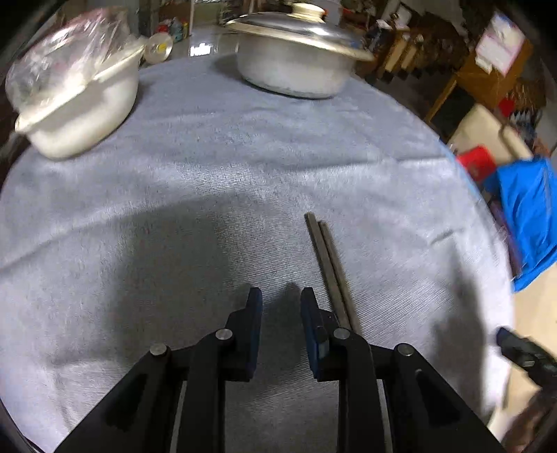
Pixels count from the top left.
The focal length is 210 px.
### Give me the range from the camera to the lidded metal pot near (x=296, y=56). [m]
0.183 m.

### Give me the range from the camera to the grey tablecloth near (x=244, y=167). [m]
0.169 m.

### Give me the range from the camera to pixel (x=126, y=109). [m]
0.169 m.

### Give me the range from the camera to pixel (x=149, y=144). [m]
0.163 m.

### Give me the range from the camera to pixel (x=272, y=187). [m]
0.165 m.

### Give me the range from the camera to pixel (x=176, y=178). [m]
0.152 m.

